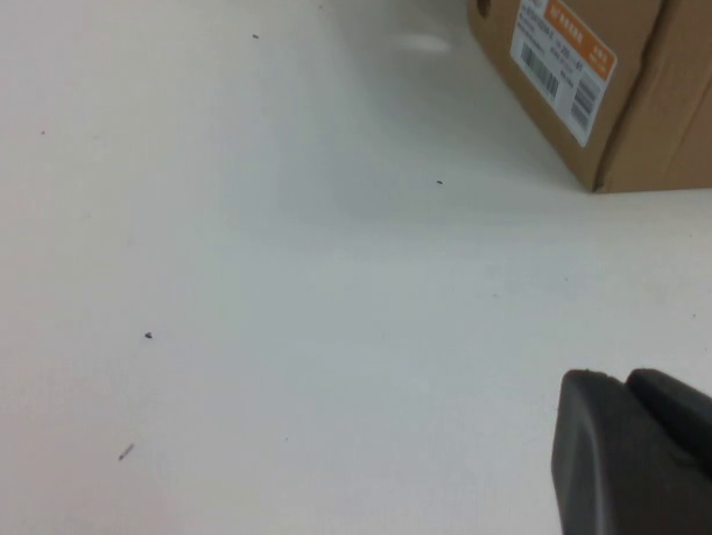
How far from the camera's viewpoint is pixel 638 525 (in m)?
0.071

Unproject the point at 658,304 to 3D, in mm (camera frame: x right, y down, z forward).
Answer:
(129, 16, 304)

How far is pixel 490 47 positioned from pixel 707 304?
0.230 meters

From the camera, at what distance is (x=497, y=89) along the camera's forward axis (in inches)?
17.10

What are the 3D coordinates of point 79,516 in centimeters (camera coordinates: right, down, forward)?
(-8.3, 7.5, 21.1)

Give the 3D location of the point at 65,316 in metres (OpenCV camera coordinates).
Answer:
(-0.110, 0.019, 0.268)

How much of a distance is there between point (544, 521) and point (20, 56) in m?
0.368

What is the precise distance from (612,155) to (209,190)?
0.192 m

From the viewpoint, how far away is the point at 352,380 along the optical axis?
0.259 m

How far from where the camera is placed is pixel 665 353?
0.284m

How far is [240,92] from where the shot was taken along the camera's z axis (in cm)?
40.2

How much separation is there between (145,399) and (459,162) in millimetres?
206

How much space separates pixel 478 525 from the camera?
0.222 m

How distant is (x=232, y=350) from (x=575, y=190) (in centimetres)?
19.7

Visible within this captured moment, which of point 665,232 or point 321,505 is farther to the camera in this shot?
point 665,232

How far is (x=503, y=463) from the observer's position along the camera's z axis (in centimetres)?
23.9

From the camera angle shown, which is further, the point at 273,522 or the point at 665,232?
the point at 665,232

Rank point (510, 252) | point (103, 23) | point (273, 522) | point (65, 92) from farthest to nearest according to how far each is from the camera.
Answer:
point (103, 23)
point (65, 92)
point (510, 252)
point (273, 522)

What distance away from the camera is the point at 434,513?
0.733ft

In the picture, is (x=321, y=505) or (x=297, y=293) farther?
(x=297, y=293)

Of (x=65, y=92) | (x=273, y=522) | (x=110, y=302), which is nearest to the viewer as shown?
(x=273, y=522)

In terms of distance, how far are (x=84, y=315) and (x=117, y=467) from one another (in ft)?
0.229

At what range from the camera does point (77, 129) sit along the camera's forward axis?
35.9 centimetres
